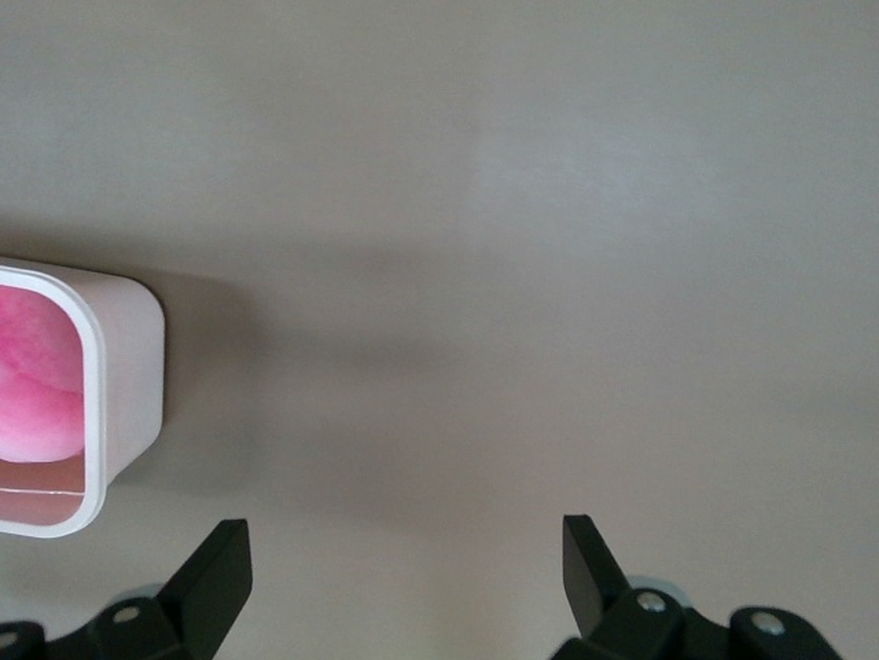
Gripper needs to face the pink toy. What's the shift across and up/down? In millimetres, please.
Left by 330 millimetres; up by 13 millimetres
Forward distance along the gripper's pointing direction, fingertips to the pink toy? In millimetres, please.
About 294 millimetres
